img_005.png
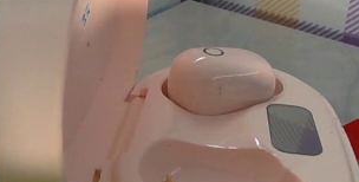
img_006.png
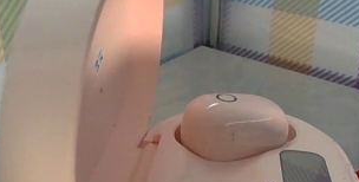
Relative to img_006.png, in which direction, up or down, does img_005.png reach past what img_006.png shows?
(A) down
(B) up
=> A
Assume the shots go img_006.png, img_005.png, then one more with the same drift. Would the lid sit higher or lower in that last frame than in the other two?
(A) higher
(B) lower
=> A
